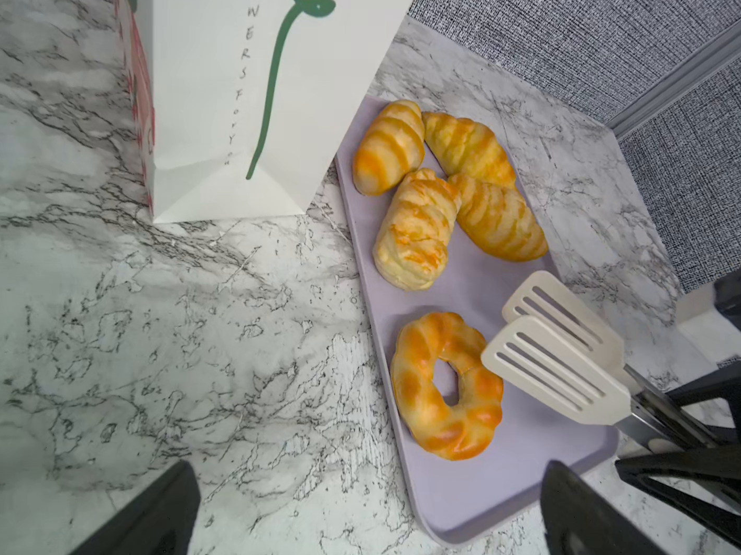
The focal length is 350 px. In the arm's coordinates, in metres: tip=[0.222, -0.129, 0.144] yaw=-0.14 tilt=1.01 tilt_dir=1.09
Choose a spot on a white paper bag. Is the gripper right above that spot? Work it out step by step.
White paper bag: at (237, 31)
Where the gripper would land: (248, 474)
Gap right in the image ≈ -0.054 m
Gap up in the image ≈ 0.157 m
Image right, in the arm's axes = (cos(yaw), sin(yaw)) = (cos(-0.14), sin(-0.14)) = (0.990, -0.140)
Image up, in the arm's axes = (-sin(yaw), cos(yaw)) = (0.140, 0.990)
Move = gap right * image right + gap up * image up = -0.054 * (0.990, -0.140) + 0.157 * (0.140, 0.990) = (-0.031, 0.163) m
Target = tip + move = (0.222, -0.129) + (-0.031, 0.163) = (0.191, 0.034) m
Length of the move = sqrt((-0.031)^2 + 0.163^2) = 0.166 m
Lined up (within 0.02 m)? 0.166 >= 0.02, so no
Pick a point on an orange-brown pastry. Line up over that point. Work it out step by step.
Orange-brown pastry: at (391, 149)
Where the gripper would land: (248, 474)
Gap right in the image ≈ 0.085 m
Gap up in the image ≈ 0.245 m
Image right, in the arm's axes = (cos(yaw), sin(yaw)) = (cos(-0.14), sin(-0.14)) = (0.990, -0.140)
Image up, in the arm's axes = (-sin(yaw), cos(yaw)) = (0.140, 0.990)
Move = gap right * image right + gap up * image up = 0.085 * (0.990, -0.140) + 0.245 * (0.140, 0.990) = (0.118, 0.231) m
Target = tip + move = (0.222, -0.129) + (0.118, 0.231) = (0.340, 0.102) m
Length of the move = sqrt(0.118^2 + 0.231^2) = 0.259 m
Lined up to begin with (within 0.02 m)? 0.259 >= 0.02, so no
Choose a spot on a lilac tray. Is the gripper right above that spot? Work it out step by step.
Lilac tray: at (471, 494)
Where the gripper would land: (248, 474)
Gap right in the image ≈ 0.168 m
Gap up in the image ≈ -0.015 m
Image right, in the arm's axes = (cos(yaw), sin(yaw)) = (cos(-0.14), sin(-0.14)) = (0.990, -0.140)
Image up, in the arm's axes = (-sin(yaw), cos(yaw)) = (0.140, 0.990)
Move = gap right * image right + gap up * image up = 0.168 * (0.990, -0.140) + (-0.015) * (0.140, 0.990) = (0.164, -0.038) m
Target = tip + move = (0.222, -0.129) + (0.164, -0.038) = (0.386, -0.167) m
Length of the move = sqrt(0.164^2 + (-0.038)^2) = 0.168 m
Lined up (within 0.02 m)? 0.168 >= 0.02, so no
